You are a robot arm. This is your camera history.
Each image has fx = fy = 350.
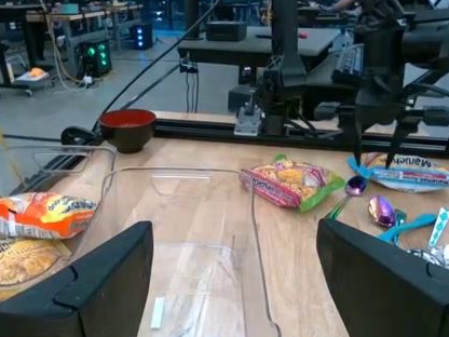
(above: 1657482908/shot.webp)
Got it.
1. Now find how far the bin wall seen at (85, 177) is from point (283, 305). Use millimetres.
roughly 404 millimeters
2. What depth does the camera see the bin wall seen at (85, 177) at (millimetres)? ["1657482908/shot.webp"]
About 602 millimeters.
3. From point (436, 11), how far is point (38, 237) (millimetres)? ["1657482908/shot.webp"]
Somewhere around 540 millimeters.
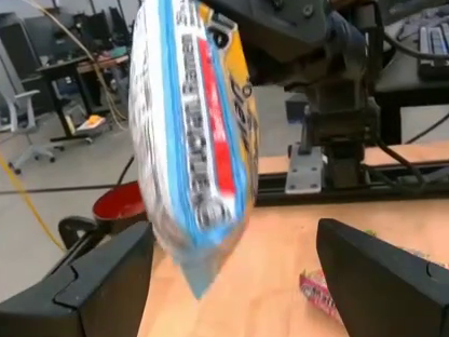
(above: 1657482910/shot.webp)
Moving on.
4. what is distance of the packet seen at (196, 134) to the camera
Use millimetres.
About 113 millimeters.
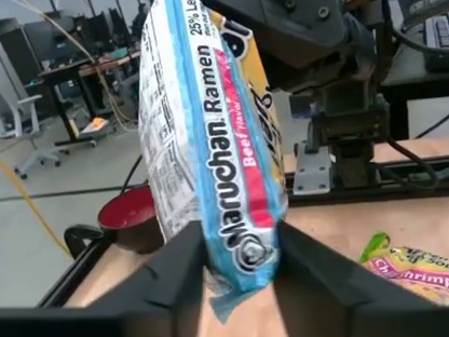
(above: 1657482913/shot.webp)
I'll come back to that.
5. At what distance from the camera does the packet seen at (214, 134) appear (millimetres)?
102 millimeters.
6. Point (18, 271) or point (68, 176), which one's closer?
Point (18, 271) is in front.
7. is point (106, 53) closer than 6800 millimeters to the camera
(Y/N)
Y
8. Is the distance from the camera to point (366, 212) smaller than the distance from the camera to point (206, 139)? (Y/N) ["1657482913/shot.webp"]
N
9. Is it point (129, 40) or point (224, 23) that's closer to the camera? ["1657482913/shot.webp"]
Point (224, 23) is closer.
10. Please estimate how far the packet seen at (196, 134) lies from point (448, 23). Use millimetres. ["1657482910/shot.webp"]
About 1117 millimeters, straight-line.
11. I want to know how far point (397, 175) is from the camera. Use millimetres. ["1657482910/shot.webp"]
499 millimeters, roughly.
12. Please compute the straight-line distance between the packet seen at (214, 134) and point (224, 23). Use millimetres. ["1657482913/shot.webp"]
My estimate is 54 millimeters.
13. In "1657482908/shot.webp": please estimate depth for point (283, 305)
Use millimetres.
376 millimeters from the camera.
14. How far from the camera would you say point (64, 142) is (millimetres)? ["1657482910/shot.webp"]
It's about 4217 millimeters away.
